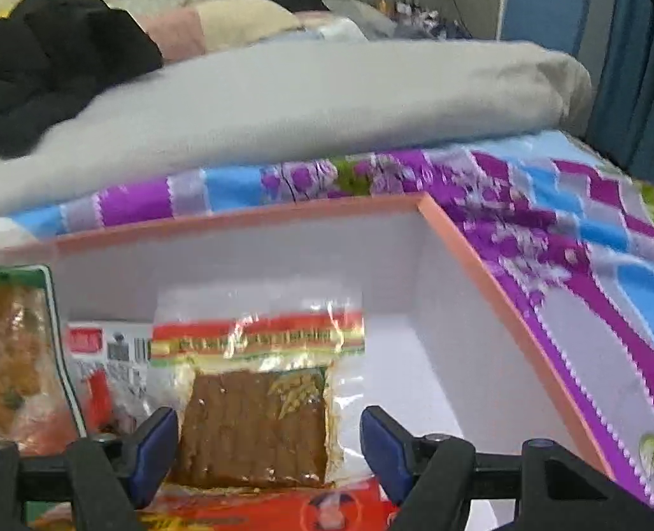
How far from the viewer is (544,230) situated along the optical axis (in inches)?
19.15

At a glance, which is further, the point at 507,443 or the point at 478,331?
the point at 478,331

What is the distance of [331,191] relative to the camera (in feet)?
1.646

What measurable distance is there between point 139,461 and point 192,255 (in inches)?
10.07

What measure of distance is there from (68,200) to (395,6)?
1.777 metres

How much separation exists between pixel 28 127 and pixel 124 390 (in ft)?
1.657

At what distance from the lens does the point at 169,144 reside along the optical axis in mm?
523

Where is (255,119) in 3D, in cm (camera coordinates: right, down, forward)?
(-8.7, -18.6, 57.5)

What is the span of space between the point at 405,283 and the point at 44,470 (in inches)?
13.23

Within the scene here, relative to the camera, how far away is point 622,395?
1.079 feet

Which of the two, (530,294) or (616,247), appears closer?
(530,294)

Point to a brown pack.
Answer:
(260,420)

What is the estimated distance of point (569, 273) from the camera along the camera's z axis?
45.1 cm

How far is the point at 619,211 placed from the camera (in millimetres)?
554

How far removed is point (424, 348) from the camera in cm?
37.4

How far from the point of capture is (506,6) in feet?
4.959

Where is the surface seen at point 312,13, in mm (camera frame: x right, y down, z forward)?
(-19, -661, 1113)

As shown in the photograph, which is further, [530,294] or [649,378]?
[530,294]
